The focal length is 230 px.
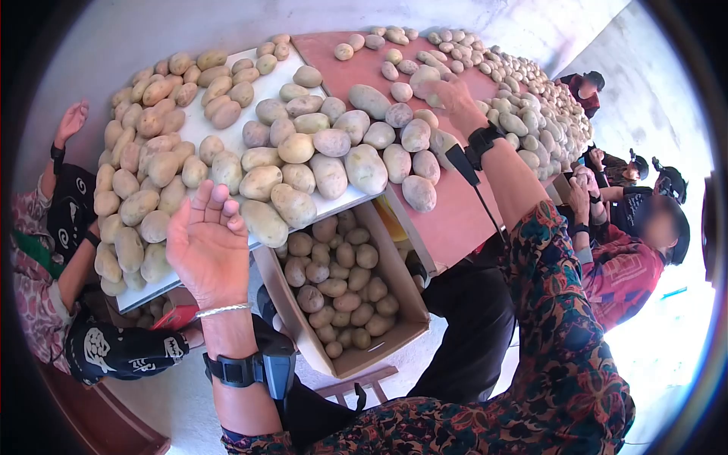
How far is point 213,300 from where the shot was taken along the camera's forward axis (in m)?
0.180

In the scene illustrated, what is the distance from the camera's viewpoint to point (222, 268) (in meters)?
0.197

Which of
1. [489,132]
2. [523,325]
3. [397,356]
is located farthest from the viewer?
[397,356]

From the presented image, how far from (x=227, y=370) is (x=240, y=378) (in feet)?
0.051

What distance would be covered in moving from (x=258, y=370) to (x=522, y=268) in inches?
12.76

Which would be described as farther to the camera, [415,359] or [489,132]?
[415,359]

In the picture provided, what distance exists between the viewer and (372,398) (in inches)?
24.09

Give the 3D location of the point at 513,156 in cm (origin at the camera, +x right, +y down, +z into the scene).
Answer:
(19.5, -9.6, 24.8)

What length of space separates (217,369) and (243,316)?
0.232 ft

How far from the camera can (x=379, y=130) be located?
408 millimetres

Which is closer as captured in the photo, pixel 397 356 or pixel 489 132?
pixel 489 132

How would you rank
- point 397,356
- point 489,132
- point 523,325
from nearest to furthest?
point 523,325, point 489,132, point 397,356

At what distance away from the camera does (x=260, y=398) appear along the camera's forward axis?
19.2 centimetres

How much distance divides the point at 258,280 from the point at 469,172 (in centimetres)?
65.9

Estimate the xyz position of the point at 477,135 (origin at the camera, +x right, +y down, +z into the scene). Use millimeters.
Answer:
(160, -135, 285)

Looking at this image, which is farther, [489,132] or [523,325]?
[489,132]

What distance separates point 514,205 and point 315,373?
71.7cm

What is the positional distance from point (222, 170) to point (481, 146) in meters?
0.398

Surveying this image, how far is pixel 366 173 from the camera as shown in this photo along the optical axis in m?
0.374

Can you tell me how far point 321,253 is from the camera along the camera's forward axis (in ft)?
2.077

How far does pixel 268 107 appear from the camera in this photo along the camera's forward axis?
1.241 feet

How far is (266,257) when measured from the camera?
1.668 feet

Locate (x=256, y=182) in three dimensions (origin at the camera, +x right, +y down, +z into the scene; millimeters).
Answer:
(-167, -75, 328)
